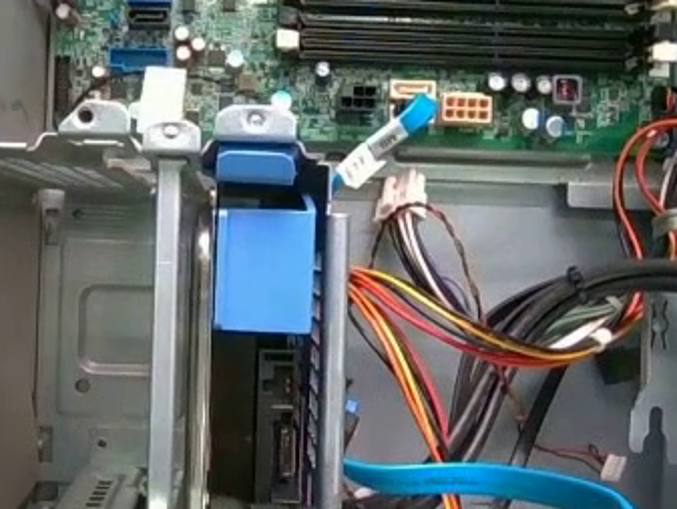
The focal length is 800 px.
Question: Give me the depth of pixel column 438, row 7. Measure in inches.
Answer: 12.3 inches

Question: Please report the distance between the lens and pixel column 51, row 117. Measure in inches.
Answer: 11.9 inches

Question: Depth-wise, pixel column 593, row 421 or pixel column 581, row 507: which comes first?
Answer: pixel column 581, row 507

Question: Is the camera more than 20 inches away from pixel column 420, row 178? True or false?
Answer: false

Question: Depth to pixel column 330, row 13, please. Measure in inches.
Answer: 12.2 inches

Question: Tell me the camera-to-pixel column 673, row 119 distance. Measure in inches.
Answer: 11.9 inches

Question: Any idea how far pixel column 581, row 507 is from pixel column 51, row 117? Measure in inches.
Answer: 9.1 inches

